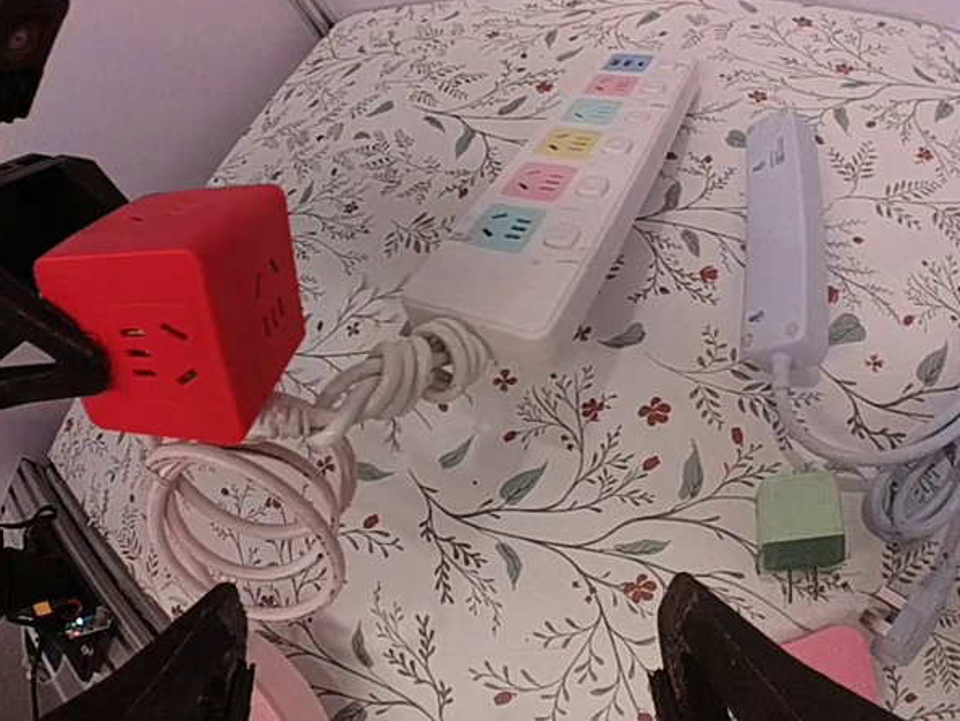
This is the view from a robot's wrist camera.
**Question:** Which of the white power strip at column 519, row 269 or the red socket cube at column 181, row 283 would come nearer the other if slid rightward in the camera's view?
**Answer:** the red socket cube

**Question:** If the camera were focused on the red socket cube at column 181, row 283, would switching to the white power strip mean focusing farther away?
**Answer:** yes

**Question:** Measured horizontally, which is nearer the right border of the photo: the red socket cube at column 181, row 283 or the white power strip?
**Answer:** the white power strip

